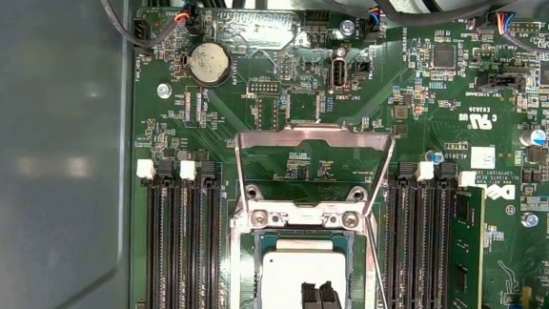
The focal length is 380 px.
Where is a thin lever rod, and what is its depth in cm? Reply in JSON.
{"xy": [385, 308], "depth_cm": 20.1}
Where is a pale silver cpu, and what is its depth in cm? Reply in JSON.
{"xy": [294, 270], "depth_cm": 19.3}
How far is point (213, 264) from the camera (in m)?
0.199
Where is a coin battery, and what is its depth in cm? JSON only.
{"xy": [209, 63], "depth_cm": 19.4}
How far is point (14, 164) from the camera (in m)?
0.116
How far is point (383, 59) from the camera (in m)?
0.202
